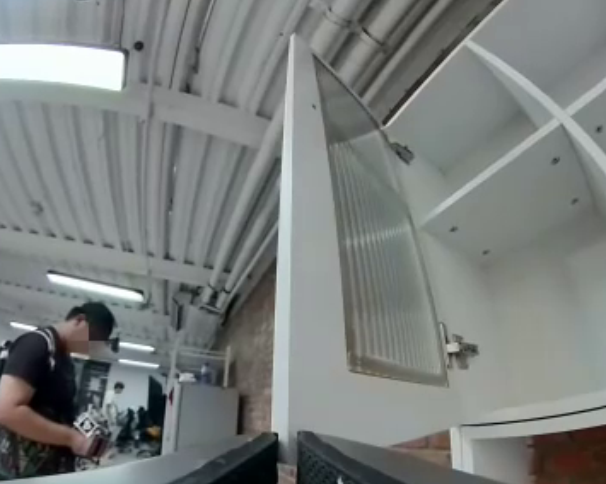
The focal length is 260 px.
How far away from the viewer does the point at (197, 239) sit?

It's roughly 2561 mm from the lens.

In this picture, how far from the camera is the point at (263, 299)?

The point at (263, 299) sits about 2162 mm away.

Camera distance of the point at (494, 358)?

352 mm, roughly.

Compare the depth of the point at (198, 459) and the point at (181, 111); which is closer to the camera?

It's the point at (198, 459).

